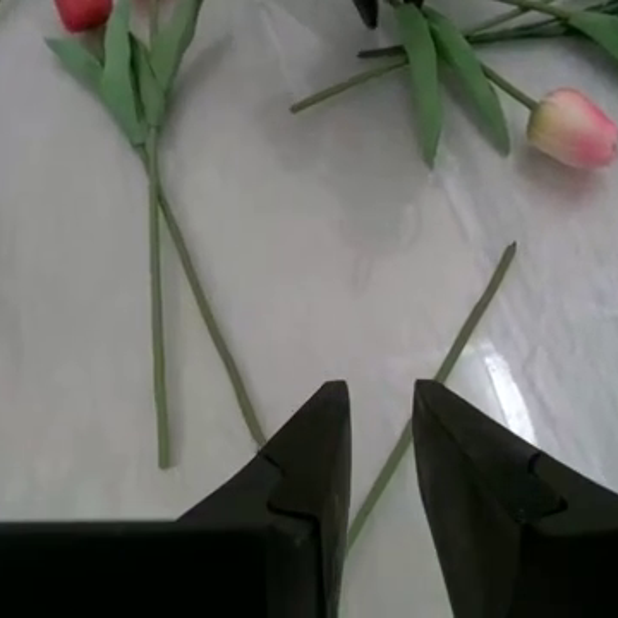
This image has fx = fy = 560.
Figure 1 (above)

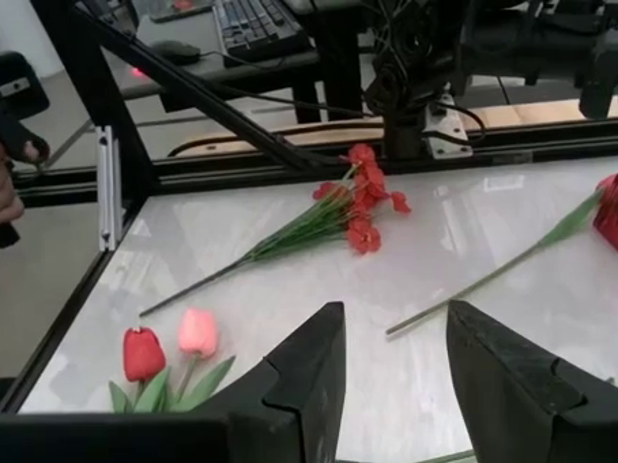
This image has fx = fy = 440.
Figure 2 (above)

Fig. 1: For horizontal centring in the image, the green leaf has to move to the left.
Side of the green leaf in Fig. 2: left.
